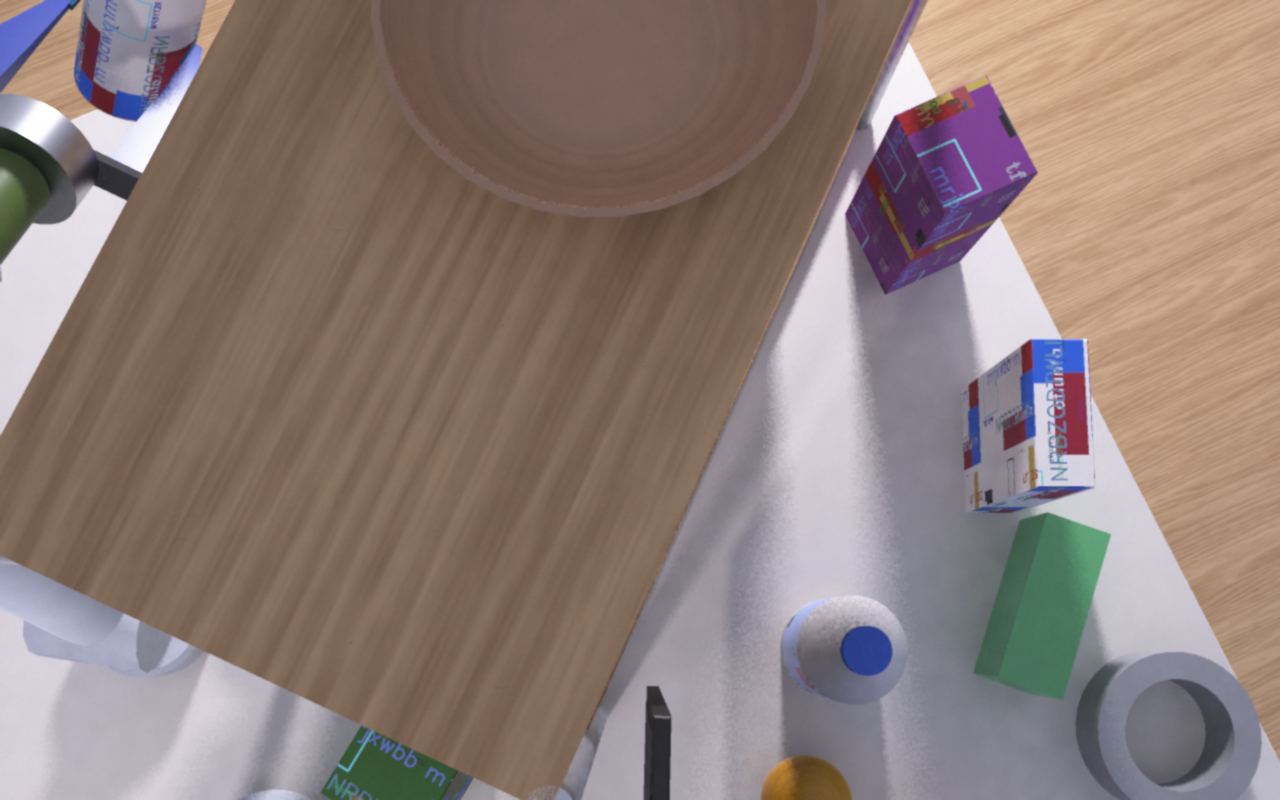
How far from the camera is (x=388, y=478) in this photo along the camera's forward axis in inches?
17.94

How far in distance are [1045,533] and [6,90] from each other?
5.780 ft

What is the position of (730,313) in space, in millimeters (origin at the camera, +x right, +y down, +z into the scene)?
(32, -30, 466)

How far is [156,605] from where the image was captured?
1.470 ft

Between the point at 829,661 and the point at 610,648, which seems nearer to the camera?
the point at 610,648

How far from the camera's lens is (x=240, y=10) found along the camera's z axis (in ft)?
1.591

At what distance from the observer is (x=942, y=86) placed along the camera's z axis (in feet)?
6.690

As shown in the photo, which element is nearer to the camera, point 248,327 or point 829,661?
point 248,327

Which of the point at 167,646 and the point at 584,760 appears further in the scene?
the point at 167,646

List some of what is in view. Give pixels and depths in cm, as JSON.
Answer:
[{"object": "block", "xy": [1042, 605], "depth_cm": 91.8}]

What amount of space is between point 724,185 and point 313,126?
149mm

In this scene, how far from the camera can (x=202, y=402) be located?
18.11 inches

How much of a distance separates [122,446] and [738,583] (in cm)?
59.9

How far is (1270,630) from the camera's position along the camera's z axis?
1.900m

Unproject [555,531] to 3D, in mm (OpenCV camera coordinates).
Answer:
(-29, 45, 453)

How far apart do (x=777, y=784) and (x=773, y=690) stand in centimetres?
7.8

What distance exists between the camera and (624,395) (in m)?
0.461

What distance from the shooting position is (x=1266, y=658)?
6.211 feet
